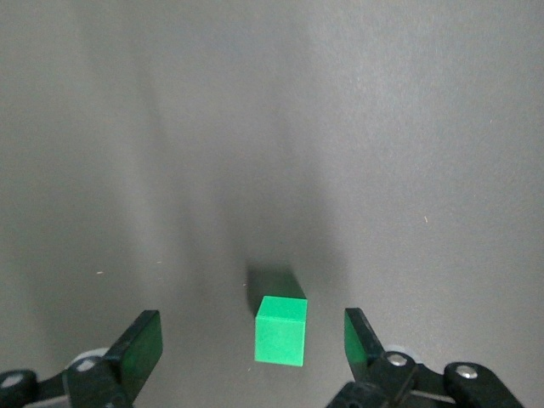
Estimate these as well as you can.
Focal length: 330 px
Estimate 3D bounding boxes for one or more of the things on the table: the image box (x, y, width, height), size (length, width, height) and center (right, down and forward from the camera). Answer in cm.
green cube: [255, 296, 53, 70], [3.7, 3.5, 3.5], [0.8, 9.2, 24.5] cm

